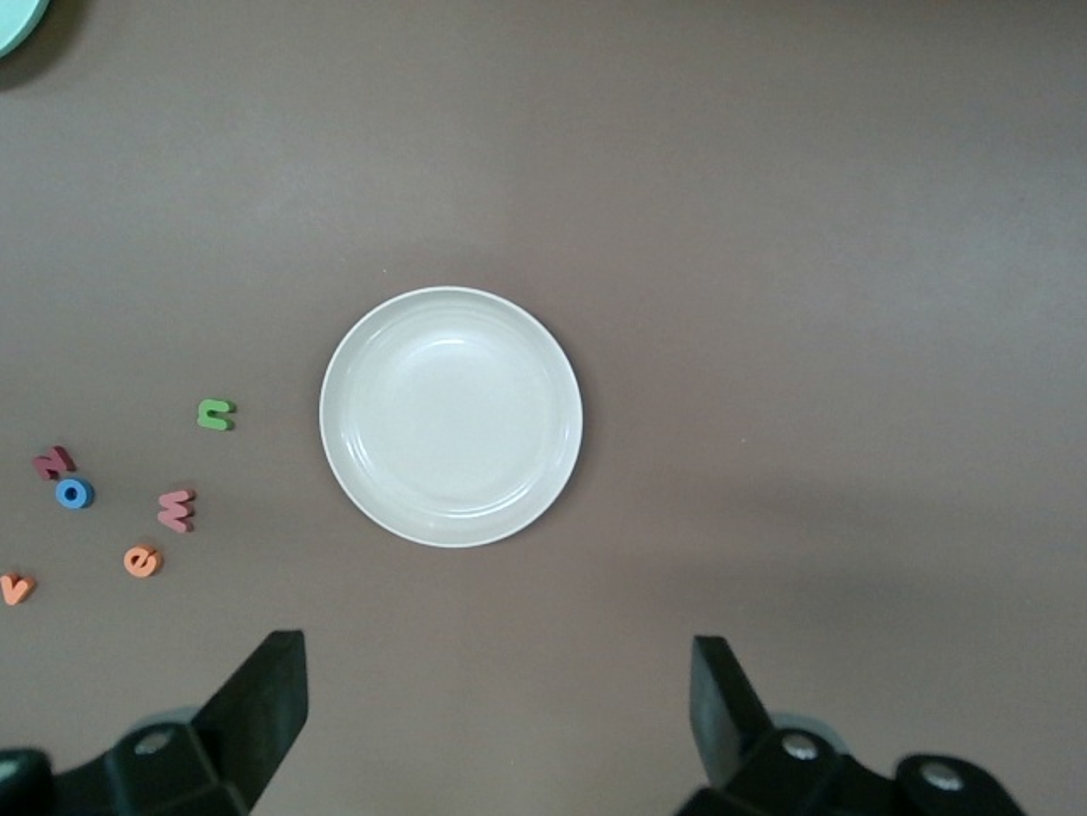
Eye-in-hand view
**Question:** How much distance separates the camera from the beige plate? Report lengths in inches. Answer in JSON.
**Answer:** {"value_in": 20}

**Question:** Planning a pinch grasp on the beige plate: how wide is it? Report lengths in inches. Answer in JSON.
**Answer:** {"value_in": 8}

